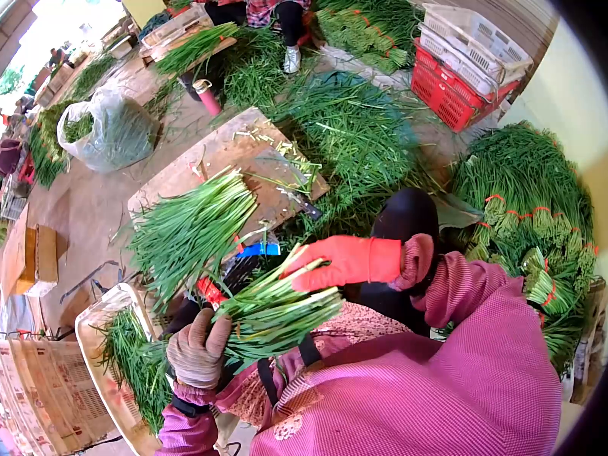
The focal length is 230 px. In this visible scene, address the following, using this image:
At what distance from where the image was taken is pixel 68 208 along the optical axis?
3.843ft

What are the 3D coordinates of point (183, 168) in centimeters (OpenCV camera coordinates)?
(-41.1, -20.8, 70.7)

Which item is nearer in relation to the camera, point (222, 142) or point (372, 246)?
point (372, 246)

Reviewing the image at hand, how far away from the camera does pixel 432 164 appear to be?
987 millimetres

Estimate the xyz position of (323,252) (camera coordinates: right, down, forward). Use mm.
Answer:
(27, 33, 316)

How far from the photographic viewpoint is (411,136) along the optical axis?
1.021 meters

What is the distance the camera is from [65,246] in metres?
1.074

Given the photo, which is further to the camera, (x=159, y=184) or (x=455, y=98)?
(x=455, y=98)

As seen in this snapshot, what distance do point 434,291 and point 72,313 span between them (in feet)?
6.330

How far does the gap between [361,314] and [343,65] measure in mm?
1415

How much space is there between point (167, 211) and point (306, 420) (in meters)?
0.660

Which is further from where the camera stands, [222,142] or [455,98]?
[455,98]

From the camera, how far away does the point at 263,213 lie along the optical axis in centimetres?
64.0

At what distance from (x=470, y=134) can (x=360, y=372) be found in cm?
137.4

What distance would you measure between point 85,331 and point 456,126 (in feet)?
6.480

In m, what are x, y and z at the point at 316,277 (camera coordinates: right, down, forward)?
(0.016, 0.063, 0.295)

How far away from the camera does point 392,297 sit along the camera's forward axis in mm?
420

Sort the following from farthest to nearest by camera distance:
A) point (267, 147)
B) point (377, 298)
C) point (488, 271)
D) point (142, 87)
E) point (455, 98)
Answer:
point (142, 87) > point (455, 98) > point (267, 147) > point (377, 298) > point (488, 271)

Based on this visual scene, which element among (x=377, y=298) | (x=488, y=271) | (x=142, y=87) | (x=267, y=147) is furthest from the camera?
(x=142, y=87)

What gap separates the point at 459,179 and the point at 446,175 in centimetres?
9.3

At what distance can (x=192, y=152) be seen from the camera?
722 mm

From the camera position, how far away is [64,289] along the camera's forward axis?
968mm

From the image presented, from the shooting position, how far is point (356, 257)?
11.31 inches
